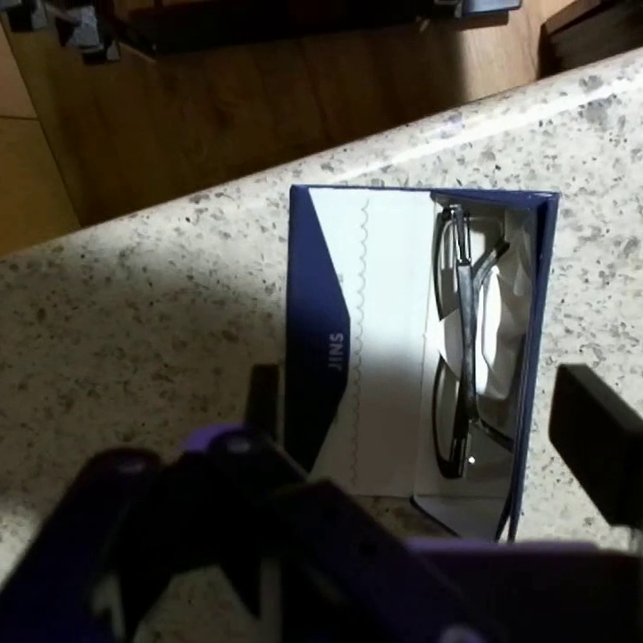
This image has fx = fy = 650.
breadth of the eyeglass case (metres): 0.123
